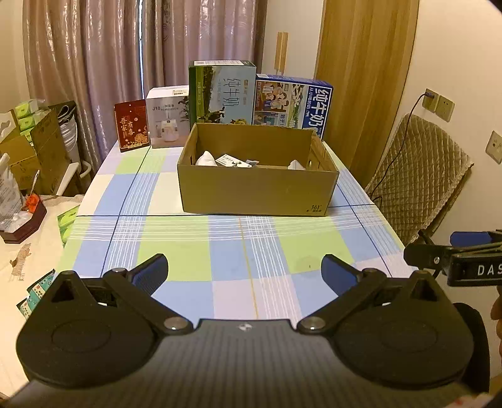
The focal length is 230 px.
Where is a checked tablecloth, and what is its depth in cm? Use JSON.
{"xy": [176, 260], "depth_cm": 42.2}
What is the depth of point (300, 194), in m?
0.492
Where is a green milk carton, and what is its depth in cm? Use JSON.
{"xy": [221, 93], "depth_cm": 65.4}
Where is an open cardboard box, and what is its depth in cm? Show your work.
Position in the image: (256, 191)
Endpoints: (177, 168), (337, 174)
Size in the image = √((337 − 177)² + (174 − 168)²) = 160 px
True size ≈ 32.6 cm
Distance = focal length × true size / size in the image = 230 × 32.6 / 160 = 46.9 cm
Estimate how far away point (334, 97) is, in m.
0.837
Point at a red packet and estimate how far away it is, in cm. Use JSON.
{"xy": [132, 125], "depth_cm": 66.7}
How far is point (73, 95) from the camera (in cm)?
121.2
